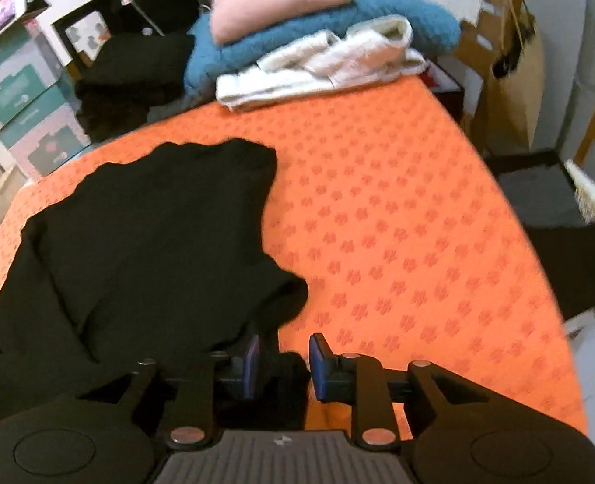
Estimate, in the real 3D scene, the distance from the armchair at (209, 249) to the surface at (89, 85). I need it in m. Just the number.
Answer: no armchair in this image
